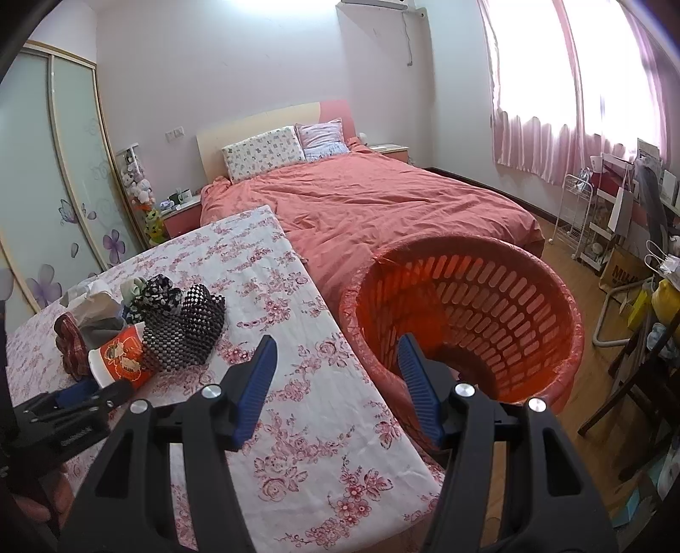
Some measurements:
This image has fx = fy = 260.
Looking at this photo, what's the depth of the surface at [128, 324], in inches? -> About 9.2 in from the camera.
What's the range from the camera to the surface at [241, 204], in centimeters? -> I'd say 144.1 cm.
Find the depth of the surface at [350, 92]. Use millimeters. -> Estimated at 2182 mm.
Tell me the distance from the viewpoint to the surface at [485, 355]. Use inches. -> Depth: 15.6 in.
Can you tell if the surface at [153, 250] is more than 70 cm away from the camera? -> no
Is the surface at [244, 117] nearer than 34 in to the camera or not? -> no
